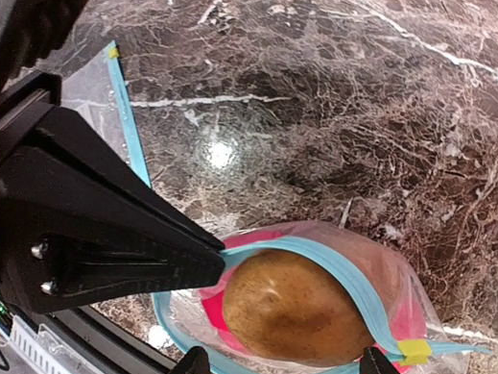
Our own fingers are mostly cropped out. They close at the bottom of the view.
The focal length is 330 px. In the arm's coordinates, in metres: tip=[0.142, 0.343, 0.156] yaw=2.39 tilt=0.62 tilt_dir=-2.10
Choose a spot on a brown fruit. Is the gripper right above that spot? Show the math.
Brown fruit: pixel (289, 311)
Going straight down, the gripper lands at: (293, 346)
Gap right in the picture ≈ -0.001 m
Gap up in the picture ≈ 0.014 m
Picture right, in the arm's axes = (cos(yaw), sin(yaw)) = (cos(2.39), sin(2.39)) = (-0.731, 0.683)
Picture up, in the arm's axes = (-sin(yaw), cos(yaw)) = (-0.683, -0.731)
Move = gap right × picture right + gap up × picture up = -0.001 × (-0.731, 0.683) + 0.014 × (-0.683, -0.731) = (-0.009, -0.011) m
Goal = tip + move = (0.142, 0.343) + (-0.009, -0.011) = (0.133, 0.332) m
Distance to move = √((-0.009)² + (-0.011)²) = 0.014 m
Lined up (within 0.02 m)? 0.014 < 0.02, so yes
